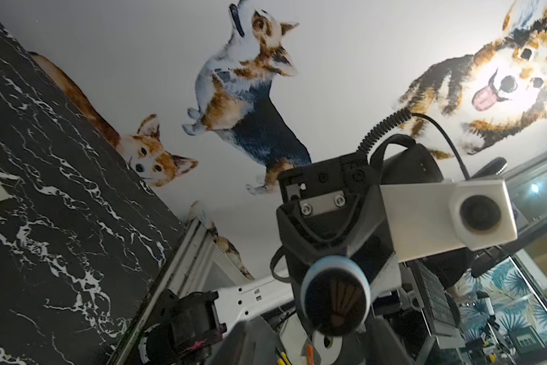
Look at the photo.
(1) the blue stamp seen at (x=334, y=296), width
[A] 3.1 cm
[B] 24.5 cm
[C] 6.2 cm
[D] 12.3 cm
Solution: [A]
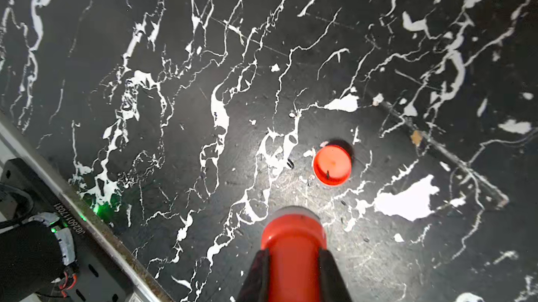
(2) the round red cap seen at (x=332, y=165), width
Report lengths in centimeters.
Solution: 2.7 cm
